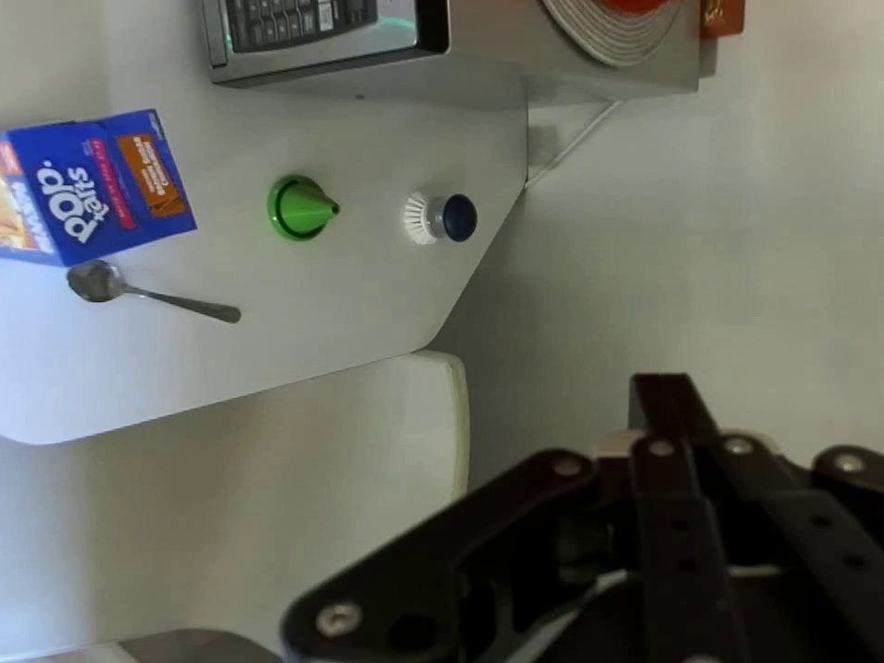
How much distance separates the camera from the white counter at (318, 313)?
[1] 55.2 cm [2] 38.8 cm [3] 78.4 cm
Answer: [3] 78.4 cm
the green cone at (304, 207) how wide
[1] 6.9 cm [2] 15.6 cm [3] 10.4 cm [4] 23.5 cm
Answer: [1] 6.9 cm
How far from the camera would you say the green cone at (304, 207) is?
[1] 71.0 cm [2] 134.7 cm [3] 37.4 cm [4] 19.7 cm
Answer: [1] 71.0 cm
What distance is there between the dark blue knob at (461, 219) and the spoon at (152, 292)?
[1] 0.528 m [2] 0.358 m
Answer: [2] 0.358 m
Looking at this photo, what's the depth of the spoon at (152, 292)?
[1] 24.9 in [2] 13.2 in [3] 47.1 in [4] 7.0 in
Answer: [1] 24.9 in
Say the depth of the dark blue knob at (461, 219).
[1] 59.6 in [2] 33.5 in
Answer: [2] 33.5 in
